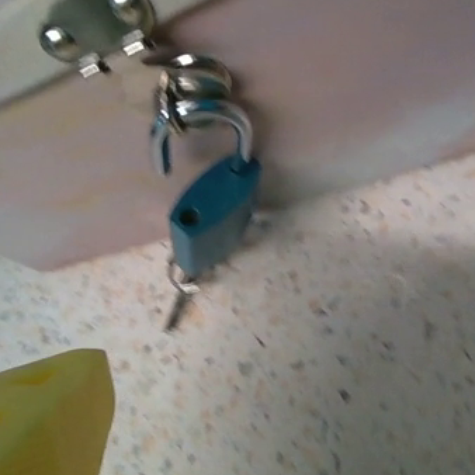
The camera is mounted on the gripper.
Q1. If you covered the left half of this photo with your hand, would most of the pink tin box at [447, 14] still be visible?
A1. yes

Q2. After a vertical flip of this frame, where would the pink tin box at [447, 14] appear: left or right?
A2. right

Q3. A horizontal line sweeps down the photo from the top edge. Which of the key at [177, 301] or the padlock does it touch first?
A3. the padlock

